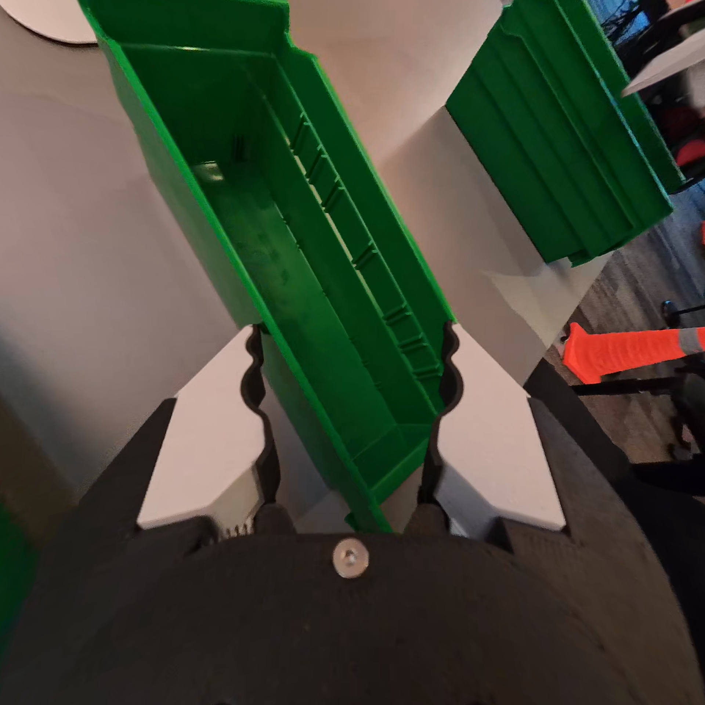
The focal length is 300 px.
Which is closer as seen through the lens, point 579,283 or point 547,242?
point 547,242

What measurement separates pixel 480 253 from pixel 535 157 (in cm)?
13.5

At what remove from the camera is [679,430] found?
81.40 inches

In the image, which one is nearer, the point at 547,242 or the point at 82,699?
the point at 82,699

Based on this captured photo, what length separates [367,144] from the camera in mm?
322

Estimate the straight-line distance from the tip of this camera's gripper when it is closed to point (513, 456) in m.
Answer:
0.098

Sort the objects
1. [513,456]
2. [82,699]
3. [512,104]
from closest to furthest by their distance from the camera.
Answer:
1. [82,699]
2. [513,456]
3. [512,104]

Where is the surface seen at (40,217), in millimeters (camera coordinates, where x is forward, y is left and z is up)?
(181, 191, 83)

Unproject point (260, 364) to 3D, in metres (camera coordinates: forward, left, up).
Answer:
(0.126, 0.039, -0.005)

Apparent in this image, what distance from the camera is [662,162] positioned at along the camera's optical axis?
1.213 ft

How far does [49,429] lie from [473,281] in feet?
1.271

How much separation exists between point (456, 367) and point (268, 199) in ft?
0.739

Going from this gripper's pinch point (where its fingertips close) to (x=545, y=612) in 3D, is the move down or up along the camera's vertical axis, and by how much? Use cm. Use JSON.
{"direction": "down", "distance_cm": 5.3}

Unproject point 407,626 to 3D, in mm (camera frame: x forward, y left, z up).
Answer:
(42, -8, -39)

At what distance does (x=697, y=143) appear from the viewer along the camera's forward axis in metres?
1.446

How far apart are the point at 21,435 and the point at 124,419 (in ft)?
0.146

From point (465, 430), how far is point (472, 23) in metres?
0.721

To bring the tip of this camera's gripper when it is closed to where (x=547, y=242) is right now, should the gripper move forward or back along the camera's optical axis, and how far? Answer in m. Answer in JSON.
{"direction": "forward", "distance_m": 0.263}

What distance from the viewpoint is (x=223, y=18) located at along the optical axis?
0.517 feet

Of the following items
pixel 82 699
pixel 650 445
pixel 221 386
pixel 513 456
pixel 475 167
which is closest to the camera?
pixel 82 699

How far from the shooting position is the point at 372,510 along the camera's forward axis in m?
0.138

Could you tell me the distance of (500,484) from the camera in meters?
0.064

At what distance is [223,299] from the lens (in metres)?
0.211

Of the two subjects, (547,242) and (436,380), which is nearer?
(436,380)

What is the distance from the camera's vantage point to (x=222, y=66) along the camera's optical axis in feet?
0.580

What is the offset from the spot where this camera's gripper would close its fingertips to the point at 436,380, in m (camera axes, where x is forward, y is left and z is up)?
(0.055, -0.059, -0.035)

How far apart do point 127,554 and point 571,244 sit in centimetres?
51.2
